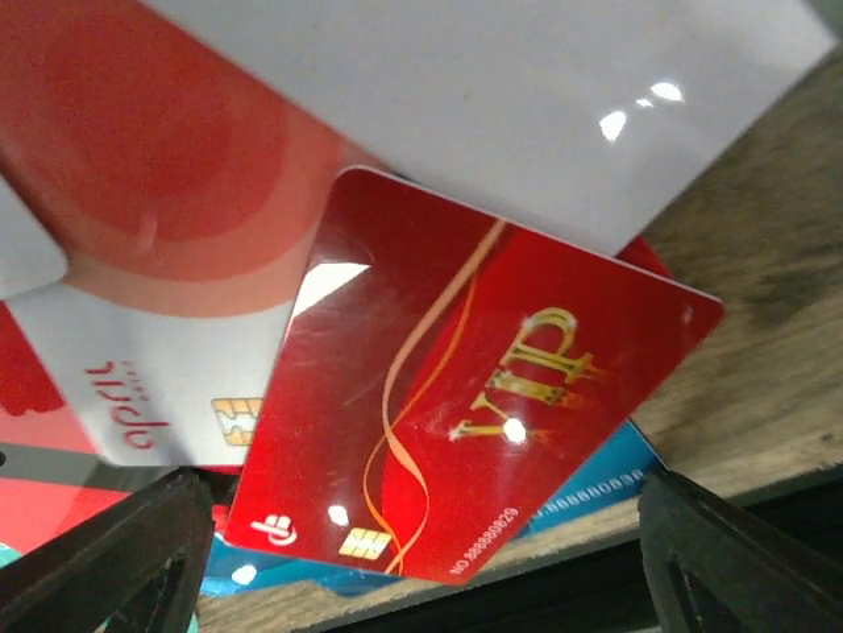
Work out how much the end effector should move sideways and vertically to point at the white VIP card at (x=33, y=263). No need to be exact.
left by 51 mm / up by 50 mm
the move, not forward, that aims the claw at the red VIP card at (x=466, y=352)? No need to be exact.
right by 5 mm / up by 36 mm
